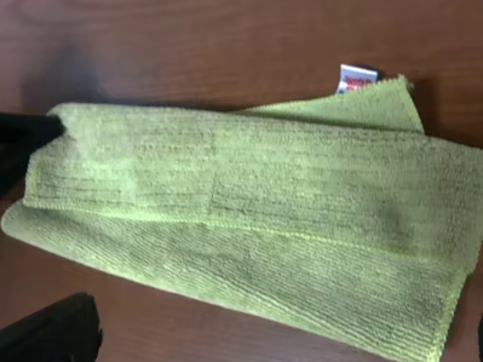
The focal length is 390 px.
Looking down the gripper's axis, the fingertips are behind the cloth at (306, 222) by 11cm.
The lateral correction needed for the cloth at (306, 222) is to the right.
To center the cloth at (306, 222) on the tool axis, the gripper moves 1cm right and 3cm down.
